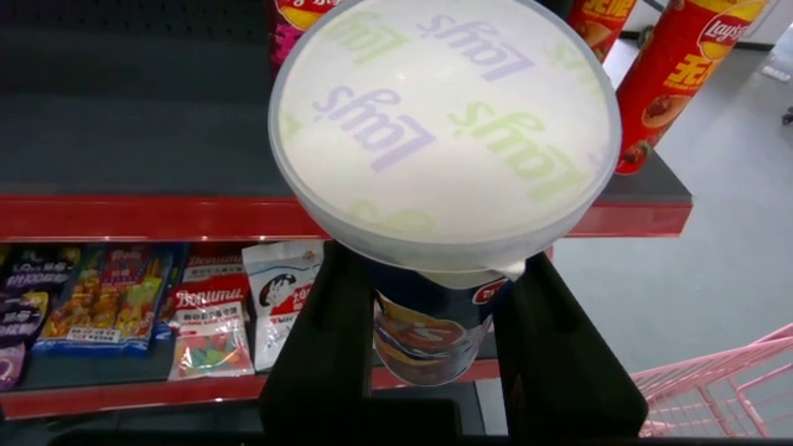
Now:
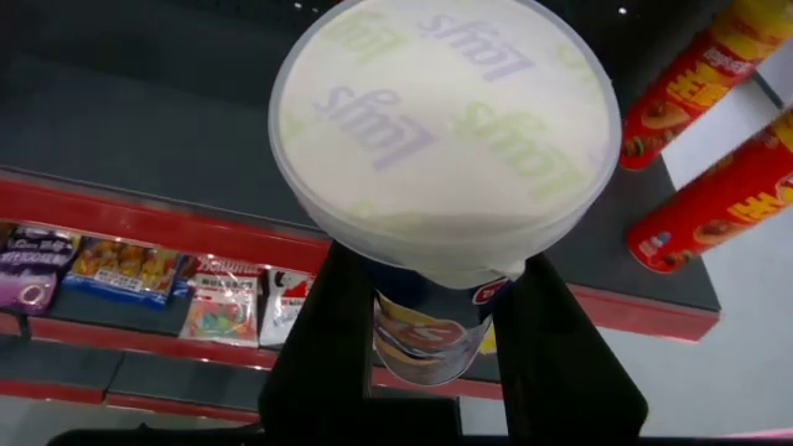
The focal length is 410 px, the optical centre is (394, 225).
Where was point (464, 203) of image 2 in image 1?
moved
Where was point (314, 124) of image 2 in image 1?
moved
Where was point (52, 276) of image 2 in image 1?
[20, 347]
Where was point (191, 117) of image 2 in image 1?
[134, 115]
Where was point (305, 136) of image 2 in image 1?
moved
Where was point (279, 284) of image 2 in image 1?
[265, 303]
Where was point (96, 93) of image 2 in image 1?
[32, 109]
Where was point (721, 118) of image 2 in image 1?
hidden
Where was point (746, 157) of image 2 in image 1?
[663, 28]
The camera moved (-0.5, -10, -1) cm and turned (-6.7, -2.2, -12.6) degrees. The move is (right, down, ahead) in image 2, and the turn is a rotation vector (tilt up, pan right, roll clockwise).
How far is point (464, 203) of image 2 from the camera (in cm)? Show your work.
In image 1: it moved, so can't triangulate
Estimated depth ~ 6.9 cm
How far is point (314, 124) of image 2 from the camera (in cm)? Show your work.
In image 1: it moved, so can't triangulate
Estimated depth ~ 7.5 cm
